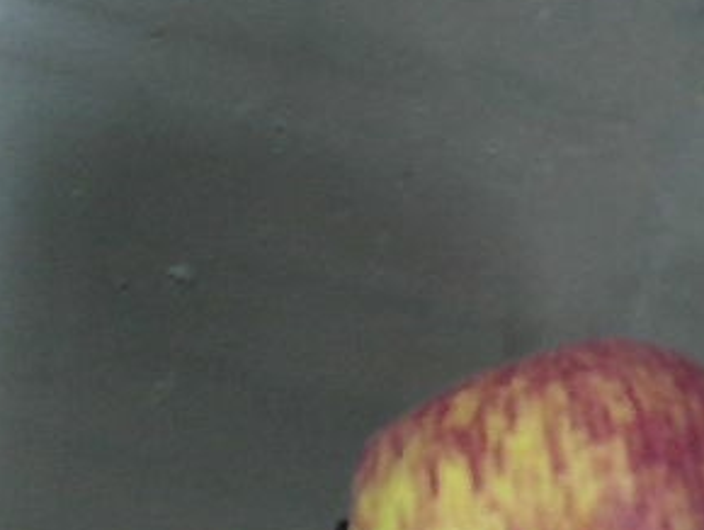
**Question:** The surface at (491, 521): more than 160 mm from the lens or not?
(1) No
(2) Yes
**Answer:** 1

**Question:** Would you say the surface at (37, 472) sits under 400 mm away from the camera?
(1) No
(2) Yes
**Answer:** 2

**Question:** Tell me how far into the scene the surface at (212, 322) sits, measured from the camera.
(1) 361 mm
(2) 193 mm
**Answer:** 2

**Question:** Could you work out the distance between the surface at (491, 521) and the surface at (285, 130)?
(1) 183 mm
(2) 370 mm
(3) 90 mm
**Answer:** 3

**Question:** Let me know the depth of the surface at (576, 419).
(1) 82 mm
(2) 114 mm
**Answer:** 2

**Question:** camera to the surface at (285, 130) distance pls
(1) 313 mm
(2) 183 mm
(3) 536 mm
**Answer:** 2

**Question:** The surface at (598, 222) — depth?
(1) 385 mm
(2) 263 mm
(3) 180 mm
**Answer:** 3

